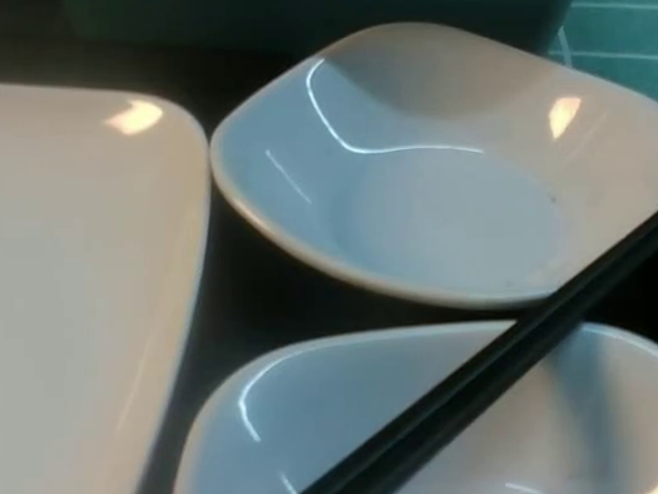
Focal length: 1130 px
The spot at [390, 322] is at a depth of 29.5 cm.
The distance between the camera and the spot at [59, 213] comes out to 33.3 cm.
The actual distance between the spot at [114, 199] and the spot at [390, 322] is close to 9.2 cm.
